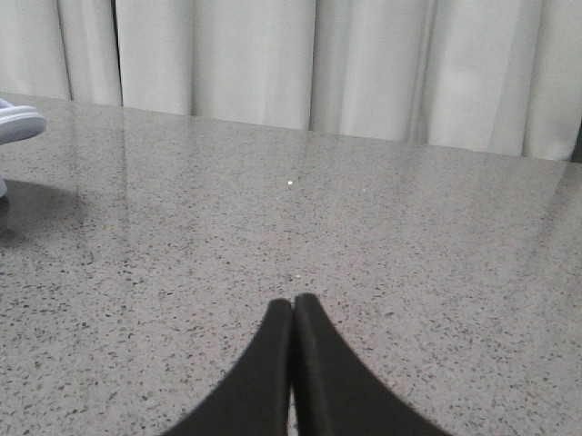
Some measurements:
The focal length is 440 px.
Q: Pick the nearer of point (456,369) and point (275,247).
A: Point (456,369) is closest.
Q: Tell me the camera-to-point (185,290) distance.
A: 26.3 cm.
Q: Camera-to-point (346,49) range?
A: About 58.2 cm.
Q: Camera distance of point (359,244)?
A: Approximately 33.7 cm.
